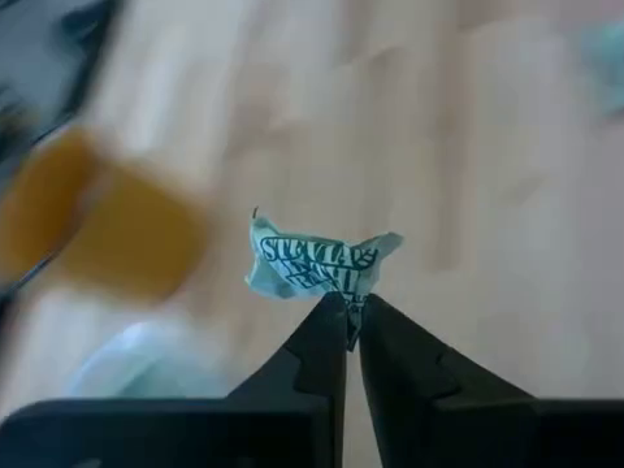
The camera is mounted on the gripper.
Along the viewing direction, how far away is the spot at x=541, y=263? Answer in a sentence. Relative to the camera, the spot at x=541, y=263 sits at a depth of 19.3 cm.
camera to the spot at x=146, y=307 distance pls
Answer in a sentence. The spot at x=146, y=307 is at a depth of 30.3 cm.
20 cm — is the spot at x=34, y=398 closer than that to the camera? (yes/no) No
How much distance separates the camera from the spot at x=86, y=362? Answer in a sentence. The estimated depth of the spot at x=86, y=362 from the camera is 31.7 cm.
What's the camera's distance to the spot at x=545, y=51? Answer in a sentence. Looking through the camera, the spot at x=545, y=51 is about 22.8 cm away.
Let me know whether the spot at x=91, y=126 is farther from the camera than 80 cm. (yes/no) No
